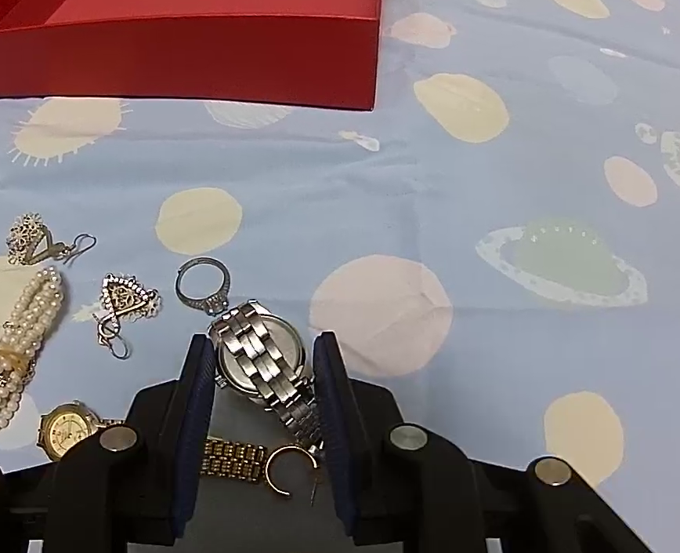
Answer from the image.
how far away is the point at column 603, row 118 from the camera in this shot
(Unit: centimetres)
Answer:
21.4
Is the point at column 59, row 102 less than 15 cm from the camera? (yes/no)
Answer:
no
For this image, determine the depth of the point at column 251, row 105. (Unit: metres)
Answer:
0.213
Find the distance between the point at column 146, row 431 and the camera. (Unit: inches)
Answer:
3.1
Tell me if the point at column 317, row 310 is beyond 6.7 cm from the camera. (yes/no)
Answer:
yes
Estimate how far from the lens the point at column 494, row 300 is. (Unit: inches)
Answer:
6.6
